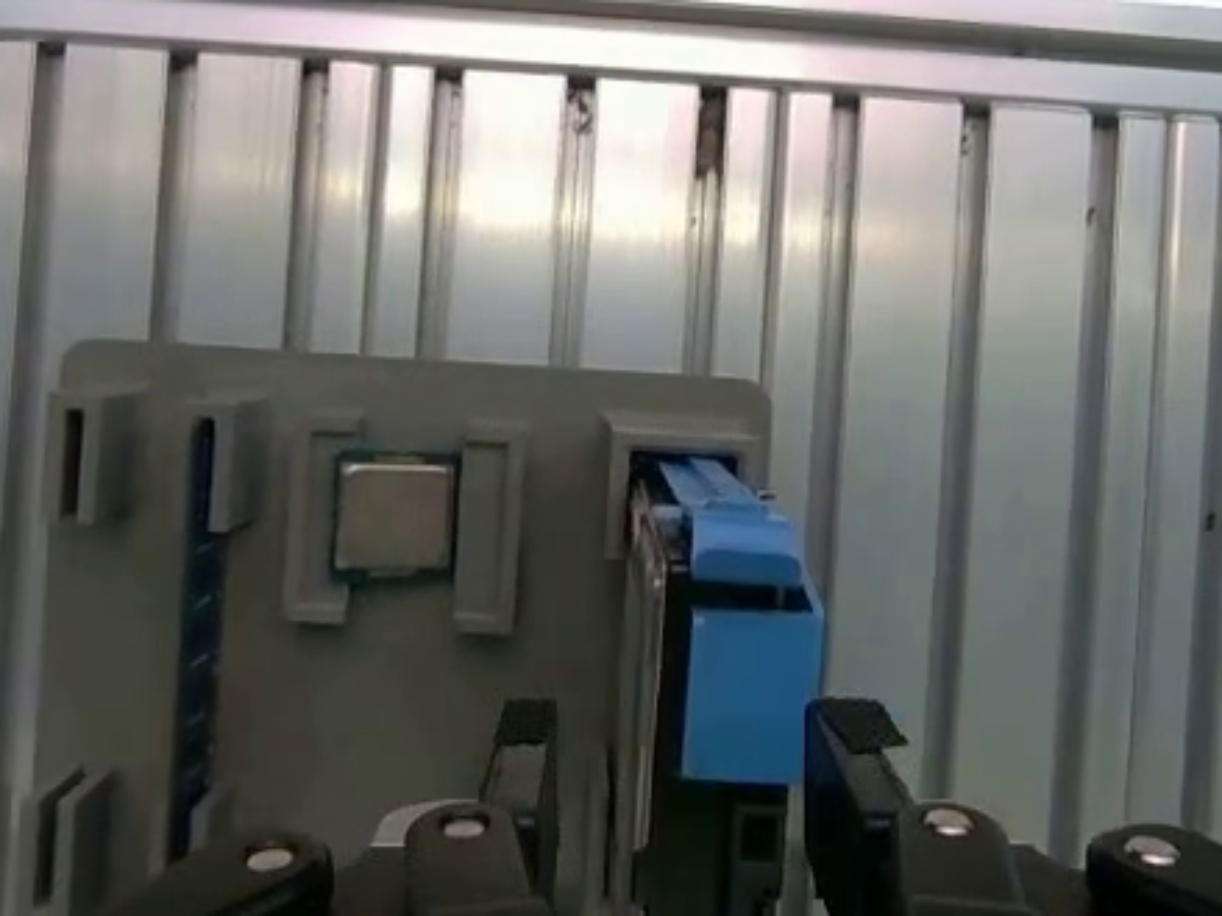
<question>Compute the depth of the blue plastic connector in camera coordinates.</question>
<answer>170 millimetres</answer>
